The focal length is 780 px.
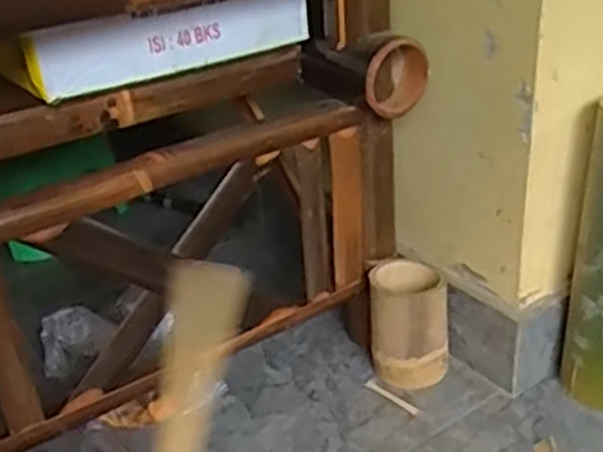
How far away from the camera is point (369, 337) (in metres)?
0.920

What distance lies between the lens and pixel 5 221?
25.43 inches

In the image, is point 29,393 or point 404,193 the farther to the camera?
point 404,193

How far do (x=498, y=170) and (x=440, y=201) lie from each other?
0.124 m

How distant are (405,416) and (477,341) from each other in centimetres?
12.6

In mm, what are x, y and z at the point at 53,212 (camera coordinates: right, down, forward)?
(-205, -11, 659)

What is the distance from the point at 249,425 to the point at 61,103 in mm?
389

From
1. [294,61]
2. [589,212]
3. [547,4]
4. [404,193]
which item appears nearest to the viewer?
[547,4]

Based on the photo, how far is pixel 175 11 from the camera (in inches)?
28.71

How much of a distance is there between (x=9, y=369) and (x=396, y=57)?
0.476 meters

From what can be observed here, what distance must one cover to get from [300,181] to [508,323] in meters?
0.273

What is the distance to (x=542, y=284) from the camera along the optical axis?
0.831 metres

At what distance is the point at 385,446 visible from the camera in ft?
2.651

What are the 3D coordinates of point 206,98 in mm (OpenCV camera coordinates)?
(-98, -131, 812)

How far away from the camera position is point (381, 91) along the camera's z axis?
0.815 meters

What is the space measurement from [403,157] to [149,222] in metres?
0.566

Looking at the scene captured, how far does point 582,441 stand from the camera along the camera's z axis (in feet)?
2.591

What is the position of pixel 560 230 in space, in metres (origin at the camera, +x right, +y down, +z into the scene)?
(0.273, 0.005, 0.815)

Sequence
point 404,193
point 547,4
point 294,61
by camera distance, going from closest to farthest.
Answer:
1. point 547,4
2. point 294,61
3. point 404,193

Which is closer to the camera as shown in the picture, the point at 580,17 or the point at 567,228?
the point at 580,17

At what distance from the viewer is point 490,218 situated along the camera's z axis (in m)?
0.830

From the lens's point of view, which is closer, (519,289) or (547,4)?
(547,4)

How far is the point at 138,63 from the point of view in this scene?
726 millimetres
